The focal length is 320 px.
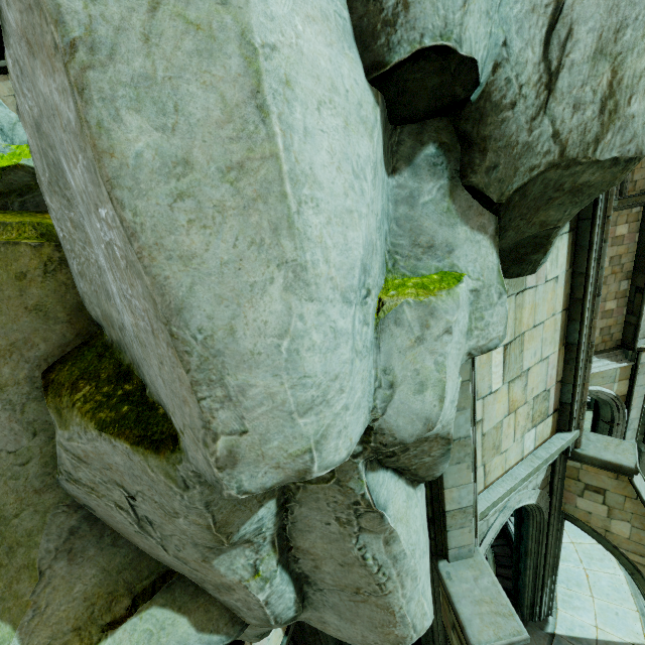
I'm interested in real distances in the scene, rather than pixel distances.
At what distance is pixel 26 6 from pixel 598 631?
15992 mm

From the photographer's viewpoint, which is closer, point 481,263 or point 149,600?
point 481,263

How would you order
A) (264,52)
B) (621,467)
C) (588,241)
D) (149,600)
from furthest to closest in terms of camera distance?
1. (621,467)
2. (588,241)
3. (149,600)
4. (264,52)

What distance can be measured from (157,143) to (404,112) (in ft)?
5.76

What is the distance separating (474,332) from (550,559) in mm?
9892

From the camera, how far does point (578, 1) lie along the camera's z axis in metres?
2.23

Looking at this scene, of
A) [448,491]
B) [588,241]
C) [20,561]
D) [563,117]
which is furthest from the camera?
[588,241]

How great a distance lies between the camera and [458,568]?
5.61m

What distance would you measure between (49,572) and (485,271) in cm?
547

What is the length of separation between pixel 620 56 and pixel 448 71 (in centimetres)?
142

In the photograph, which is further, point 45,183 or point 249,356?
point 45,183

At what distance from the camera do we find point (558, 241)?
5.58m

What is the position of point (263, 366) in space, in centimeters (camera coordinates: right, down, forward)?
(-31, 23, 171)

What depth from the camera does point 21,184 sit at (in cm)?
484

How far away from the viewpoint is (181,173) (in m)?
1.52

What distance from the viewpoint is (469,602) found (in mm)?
5148

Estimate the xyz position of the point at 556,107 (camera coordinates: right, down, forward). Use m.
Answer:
(1.75, -1.61, 2.41)

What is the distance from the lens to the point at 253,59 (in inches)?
57.3

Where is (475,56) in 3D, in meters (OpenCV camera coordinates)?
(0.97, -1.69, 2.05)

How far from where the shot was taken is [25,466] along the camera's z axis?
3.49 metres

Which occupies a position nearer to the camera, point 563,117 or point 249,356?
point 249,356

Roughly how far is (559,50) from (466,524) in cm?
621

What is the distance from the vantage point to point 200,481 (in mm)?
2322
